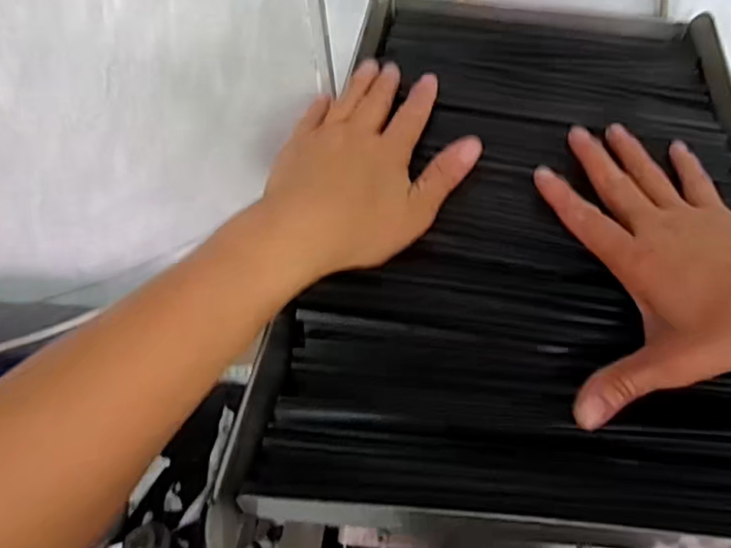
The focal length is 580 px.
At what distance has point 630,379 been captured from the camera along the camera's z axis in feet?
0.82

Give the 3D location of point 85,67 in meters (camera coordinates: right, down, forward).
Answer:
(-0.311, -0.245, 0.715)

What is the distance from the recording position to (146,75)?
71.0 cm

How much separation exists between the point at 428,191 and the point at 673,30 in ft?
0.99

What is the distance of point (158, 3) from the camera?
2.076 ft

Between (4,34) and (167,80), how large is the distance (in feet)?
0.55

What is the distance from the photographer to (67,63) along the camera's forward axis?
2.346 feet

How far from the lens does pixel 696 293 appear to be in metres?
0.23

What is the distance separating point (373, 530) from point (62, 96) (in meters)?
0.61

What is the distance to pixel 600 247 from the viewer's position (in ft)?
0.89

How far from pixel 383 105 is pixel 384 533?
1.287 ft

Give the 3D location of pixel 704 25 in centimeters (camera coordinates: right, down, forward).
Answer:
(26.9, -19.7, 39.6)

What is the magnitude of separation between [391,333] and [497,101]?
9.05 inches

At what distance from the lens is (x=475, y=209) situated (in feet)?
1.02

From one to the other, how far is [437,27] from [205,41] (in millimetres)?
307

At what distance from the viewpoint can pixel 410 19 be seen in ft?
1.52

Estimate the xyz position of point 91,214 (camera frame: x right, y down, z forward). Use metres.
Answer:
(-0.380, -0.096, 0.925)

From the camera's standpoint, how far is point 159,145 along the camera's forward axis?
0.79m
